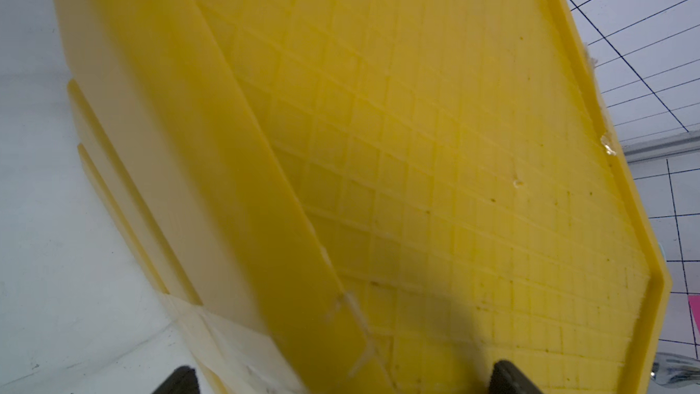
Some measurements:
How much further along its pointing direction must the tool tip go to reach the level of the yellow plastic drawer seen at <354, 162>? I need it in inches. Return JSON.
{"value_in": 0.5}
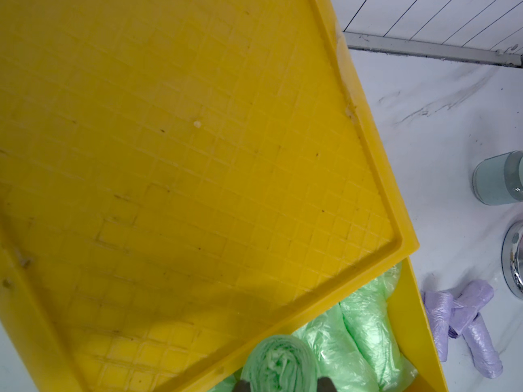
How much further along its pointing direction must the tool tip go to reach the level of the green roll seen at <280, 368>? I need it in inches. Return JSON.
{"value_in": 0.4}
